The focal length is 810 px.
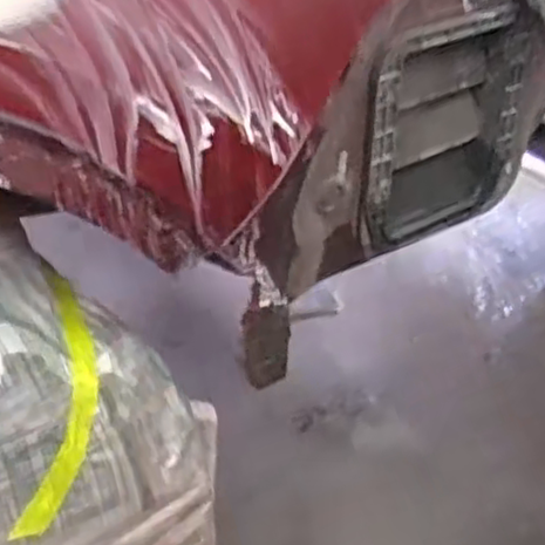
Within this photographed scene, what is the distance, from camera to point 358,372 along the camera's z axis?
127.4 cm

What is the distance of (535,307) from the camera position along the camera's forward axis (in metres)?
1.400

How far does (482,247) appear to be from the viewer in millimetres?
1536

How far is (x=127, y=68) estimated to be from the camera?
350 millimetres

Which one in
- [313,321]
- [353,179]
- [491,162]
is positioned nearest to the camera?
[353,179]

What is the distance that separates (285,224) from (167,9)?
185 mm

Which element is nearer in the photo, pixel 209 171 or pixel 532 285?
pixel 209 171

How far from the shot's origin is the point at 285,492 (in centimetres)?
115.5

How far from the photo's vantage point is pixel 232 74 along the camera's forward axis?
15.39 inches

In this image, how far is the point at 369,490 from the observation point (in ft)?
3.836

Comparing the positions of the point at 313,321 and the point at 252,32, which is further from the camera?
the point at 313,321

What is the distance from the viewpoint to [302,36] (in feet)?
1.361

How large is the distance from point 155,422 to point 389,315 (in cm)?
90.9

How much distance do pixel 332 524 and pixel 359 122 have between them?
29.52 inches

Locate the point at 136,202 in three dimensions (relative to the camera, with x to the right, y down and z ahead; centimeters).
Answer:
(-6.5, -3.4, 39.6)

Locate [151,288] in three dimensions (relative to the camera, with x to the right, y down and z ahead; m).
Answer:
(-0.168, 0.022, 1.153)

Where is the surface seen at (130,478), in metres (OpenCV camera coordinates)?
(-0.083, 0.122, 0.491)

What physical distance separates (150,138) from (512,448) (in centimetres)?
92.5

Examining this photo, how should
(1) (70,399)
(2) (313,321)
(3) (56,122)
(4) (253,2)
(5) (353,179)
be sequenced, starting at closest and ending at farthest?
(3) (56,122) < (4) (253,2) < (1) (70,399) < (5) (353,179) < (2) (313,321)

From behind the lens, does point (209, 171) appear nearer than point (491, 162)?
Yes

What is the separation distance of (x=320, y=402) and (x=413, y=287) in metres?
0.316

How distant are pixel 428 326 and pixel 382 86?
2.850ft

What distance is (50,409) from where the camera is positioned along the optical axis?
45.0 centimetres
